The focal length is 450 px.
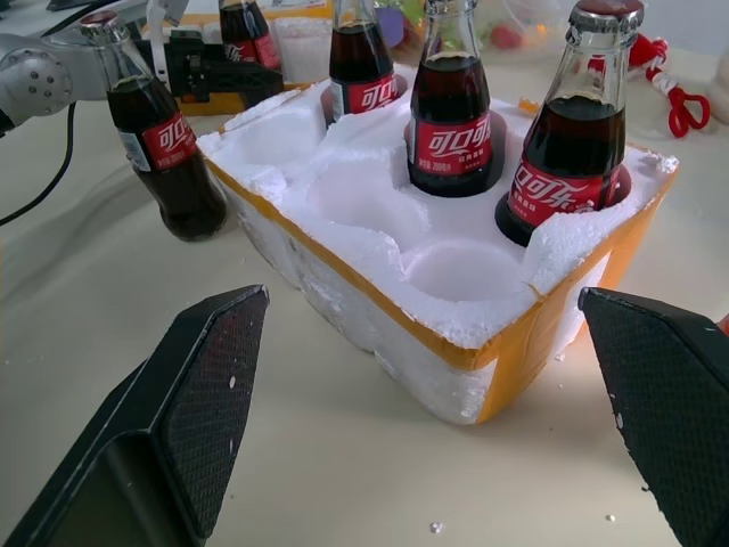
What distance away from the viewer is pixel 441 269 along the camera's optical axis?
251mm

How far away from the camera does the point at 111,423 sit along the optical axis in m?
0.057

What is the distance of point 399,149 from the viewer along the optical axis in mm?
290

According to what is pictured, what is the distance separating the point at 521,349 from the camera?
202 millimetres

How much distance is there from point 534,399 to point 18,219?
51.9cm

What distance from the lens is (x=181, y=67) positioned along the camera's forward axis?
1.357ft

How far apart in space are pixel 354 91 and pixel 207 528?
0.305 metres

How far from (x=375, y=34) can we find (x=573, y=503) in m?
0.312

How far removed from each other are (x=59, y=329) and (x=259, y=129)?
221 mm

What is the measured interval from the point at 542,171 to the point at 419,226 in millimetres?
78

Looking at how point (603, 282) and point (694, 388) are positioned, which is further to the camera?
point (603, 282)

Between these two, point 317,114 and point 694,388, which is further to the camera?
point 317,114

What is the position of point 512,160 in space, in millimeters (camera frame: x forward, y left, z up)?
(281, -96, 70)

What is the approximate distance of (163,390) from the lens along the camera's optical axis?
6.1cm

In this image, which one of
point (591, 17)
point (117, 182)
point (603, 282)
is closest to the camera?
point (591, 17)

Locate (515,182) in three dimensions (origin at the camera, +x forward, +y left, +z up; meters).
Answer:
(0.243, -0.084, 0.048)

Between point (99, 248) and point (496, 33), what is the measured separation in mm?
511

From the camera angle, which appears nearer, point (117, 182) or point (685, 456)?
point (685, 456)

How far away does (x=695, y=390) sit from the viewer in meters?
0.066

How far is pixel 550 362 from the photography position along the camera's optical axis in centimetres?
27.0

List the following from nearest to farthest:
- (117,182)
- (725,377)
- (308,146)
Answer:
(725,377) → (308,146) → (117,182)

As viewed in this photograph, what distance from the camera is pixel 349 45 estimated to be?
1.020 feet

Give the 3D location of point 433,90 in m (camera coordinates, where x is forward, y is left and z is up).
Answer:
(0.255, -0.042, 0.103)
